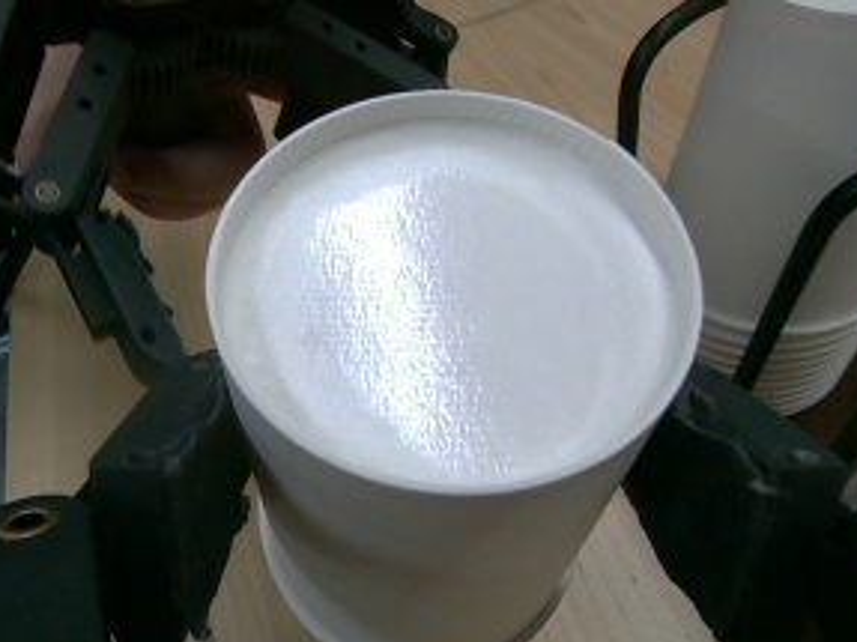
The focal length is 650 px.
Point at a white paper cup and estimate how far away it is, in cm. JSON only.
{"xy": [455, 297], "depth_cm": 7.7}
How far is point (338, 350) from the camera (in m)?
0.074
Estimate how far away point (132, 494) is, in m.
0.067
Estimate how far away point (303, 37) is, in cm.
17.2
